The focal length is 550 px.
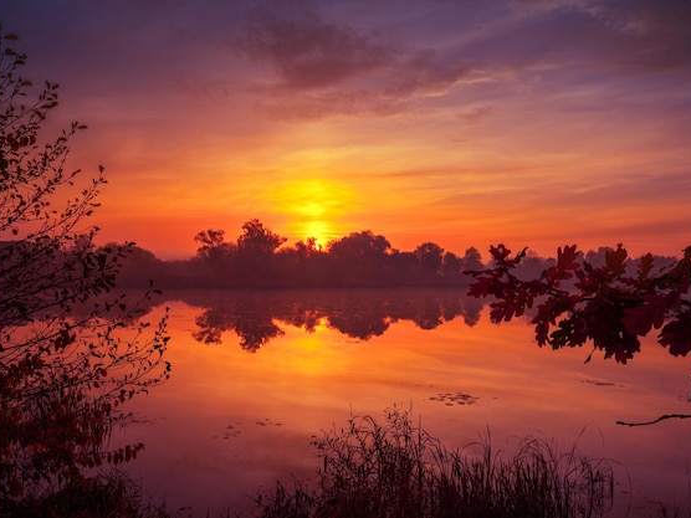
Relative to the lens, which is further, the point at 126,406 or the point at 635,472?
the point at 126,406

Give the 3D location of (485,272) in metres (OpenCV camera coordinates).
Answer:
(0.97, 0.10, 3.76)

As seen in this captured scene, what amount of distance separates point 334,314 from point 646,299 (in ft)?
154

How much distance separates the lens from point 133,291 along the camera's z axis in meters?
75.2

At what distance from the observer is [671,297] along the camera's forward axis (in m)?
2.62

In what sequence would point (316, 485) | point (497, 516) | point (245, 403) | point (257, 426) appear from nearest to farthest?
1. point (497, 516)
2. point (316, 485)
3. point (257, 426)
4. point (245, 403)

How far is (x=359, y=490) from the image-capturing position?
868cm

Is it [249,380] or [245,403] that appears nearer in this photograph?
[245,403]

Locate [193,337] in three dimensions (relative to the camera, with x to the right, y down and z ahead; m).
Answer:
(-8.83, 4.56, 31.92)

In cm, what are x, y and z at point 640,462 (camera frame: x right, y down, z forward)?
(658, 454, 1204)

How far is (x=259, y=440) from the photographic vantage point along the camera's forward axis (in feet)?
43.4

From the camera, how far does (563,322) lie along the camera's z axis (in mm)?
3233

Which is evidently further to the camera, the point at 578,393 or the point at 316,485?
the point at 578,393

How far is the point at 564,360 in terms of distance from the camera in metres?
26.3

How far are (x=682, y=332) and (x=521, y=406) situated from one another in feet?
51.0

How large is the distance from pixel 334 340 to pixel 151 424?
1853 cm

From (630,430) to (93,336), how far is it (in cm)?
2120

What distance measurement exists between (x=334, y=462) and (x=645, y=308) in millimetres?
8976

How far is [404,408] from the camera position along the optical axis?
16605 millimetres

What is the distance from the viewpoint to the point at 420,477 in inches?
360

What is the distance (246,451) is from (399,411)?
17.3ft

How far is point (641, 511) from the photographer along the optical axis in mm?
9533

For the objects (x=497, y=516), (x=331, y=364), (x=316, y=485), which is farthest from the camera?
(x=331, y=364)
